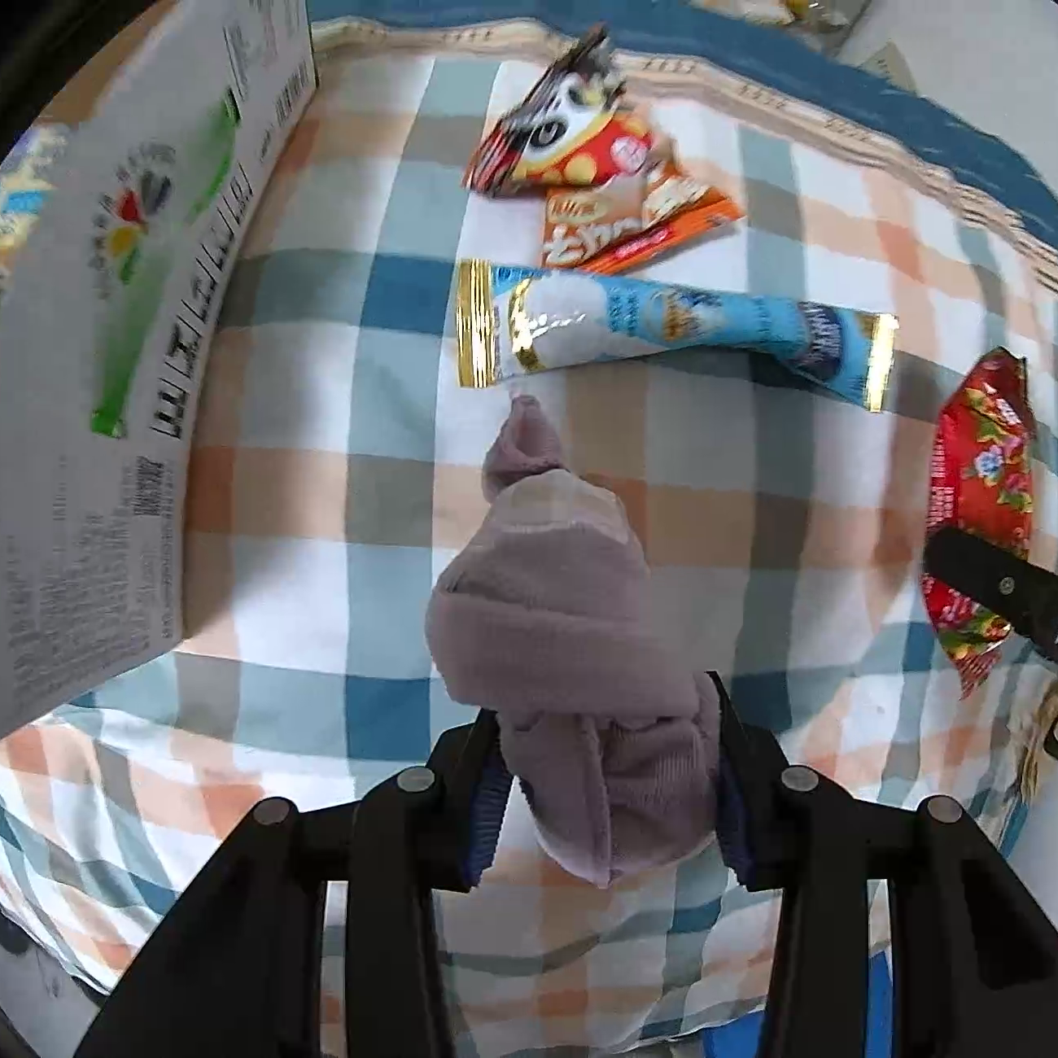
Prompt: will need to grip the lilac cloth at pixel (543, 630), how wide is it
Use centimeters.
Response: It measures about 4.4 centimeters.

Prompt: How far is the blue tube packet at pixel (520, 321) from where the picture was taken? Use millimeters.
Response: I'd say 141 millimeters.

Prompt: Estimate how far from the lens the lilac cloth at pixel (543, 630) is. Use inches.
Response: 3.6 inches.

